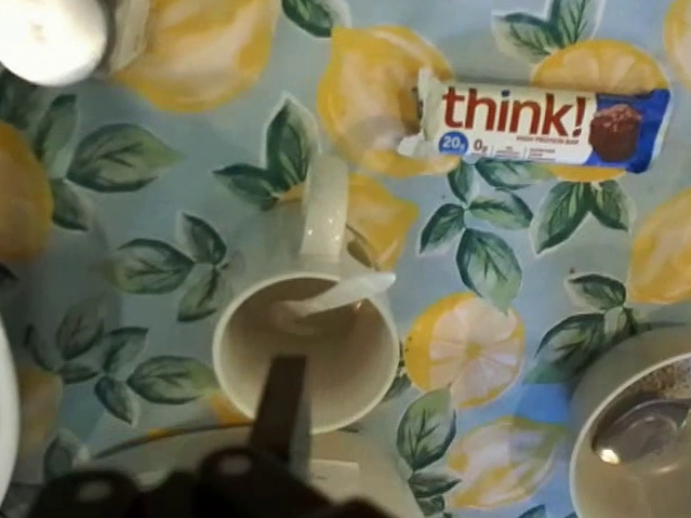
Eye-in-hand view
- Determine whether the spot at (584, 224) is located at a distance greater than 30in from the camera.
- no
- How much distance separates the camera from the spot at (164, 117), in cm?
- approx. 39.8cm
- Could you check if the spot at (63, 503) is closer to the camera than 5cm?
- no
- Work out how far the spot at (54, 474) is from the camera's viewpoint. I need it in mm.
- approx. 473mm
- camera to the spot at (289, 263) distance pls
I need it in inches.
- approx. 14.4in
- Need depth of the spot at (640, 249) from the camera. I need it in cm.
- approx. 44.3cm
